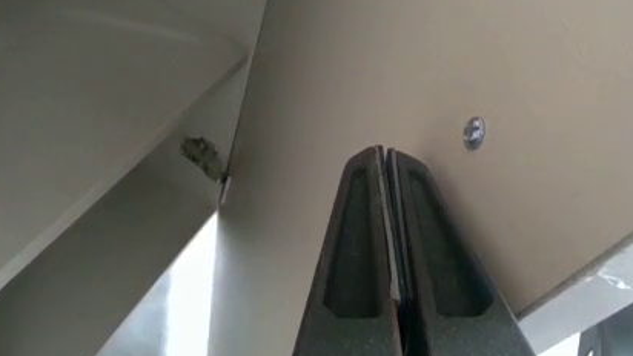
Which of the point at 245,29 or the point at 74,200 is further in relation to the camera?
the point at 245,29

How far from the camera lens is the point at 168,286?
698 millimetres

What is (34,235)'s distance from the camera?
11.81 inches

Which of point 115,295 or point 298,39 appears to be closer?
point 298,39

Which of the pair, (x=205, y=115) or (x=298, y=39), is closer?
(x=298, y=39)

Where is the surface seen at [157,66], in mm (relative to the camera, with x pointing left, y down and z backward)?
(128, -90, -416)

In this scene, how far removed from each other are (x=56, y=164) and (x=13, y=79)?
0.08 m

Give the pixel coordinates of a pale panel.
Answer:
[552,32]

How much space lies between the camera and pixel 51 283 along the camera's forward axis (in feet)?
1.78

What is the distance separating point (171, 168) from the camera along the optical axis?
24.83 inches

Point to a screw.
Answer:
[475, 134]

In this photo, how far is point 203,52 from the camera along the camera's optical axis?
0.45 metres

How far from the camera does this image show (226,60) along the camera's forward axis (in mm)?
449

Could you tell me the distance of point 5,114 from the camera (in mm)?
343

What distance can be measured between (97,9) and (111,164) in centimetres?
16.7

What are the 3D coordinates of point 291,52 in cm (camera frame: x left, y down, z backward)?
(1.5, -8.0, -32.2)

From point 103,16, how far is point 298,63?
0.736 ft

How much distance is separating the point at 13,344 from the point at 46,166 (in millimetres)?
268

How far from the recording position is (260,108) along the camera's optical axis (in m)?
0.42
